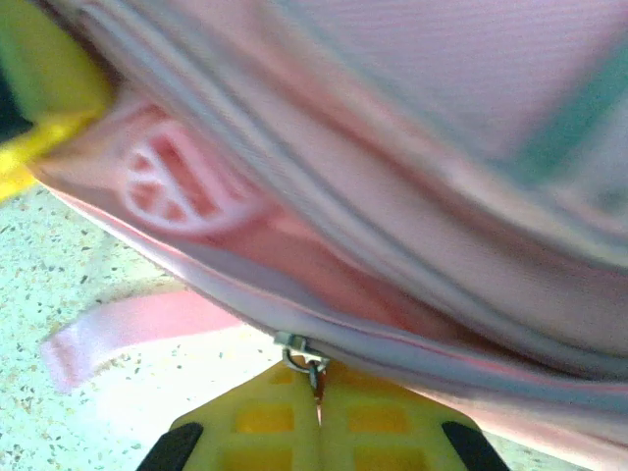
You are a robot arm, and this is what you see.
In camera coordinates, pixel (196, 78) has a depth of 10 cm.
The picture puts pixel (139, 24) at a depth of 10 cm.
Relative to the camera, pixel (69, 382) sits at a depth of 17 cm.
Pixel (269, 418) sits 7 cm from the camera.
Looking through the camera, pixel (134, 56) is about 10 cm away.
Of pixel (53, 26) and pixel (181, 362), the one with the larger depth is pixel (181, 362).
